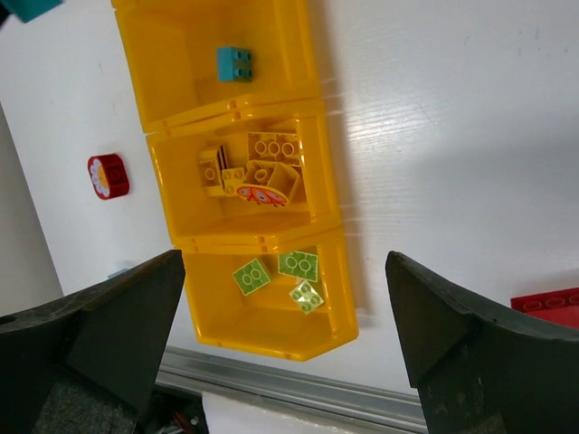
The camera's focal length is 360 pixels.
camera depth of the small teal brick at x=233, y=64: 14 inches
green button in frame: No
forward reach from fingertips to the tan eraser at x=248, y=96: Not in frame
